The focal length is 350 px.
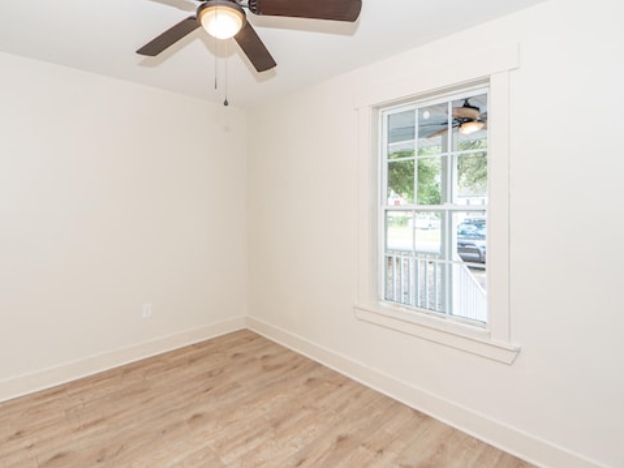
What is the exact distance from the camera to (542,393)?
2.02 meters

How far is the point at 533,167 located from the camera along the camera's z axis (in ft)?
6.66

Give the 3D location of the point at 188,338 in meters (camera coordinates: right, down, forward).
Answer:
(-1.26, 1.06, 3.38)

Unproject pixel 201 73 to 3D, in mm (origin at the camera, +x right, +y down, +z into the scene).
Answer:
(-926, -1320, 2796)

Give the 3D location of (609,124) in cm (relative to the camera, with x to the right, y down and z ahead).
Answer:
(141, -52, 182)

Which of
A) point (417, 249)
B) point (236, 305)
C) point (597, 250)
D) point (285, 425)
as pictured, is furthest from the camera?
point (236, 305)

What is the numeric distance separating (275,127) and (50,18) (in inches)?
78.2

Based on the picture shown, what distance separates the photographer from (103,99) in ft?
9.06

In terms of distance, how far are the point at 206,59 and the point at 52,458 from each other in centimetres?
275

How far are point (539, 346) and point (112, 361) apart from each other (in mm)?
3146

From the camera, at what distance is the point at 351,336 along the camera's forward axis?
2.93 metres

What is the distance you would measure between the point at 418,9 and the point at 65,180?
9.01ft

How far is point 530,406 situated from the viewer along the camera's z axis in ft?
6.75

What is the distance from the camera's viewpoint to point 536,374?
205 centimetres

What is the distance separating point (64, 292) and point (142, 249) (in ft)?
2.32

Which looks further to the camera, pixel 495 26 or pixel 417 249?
pixel 417 249

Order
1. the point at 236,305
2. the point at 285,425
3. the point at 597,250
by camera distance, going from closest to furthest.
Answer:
the point at 597,250, the point at 285,425, the point at 236,305

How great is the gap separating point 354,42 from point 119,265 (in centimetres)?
258

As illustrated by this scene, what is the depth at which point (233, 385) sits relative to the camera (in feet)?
8.77

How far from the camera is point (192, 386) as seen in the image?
2619 millimetres

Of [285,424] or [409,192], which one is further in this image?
[409,192]

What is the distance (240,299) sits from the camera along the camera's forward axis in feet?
12.8
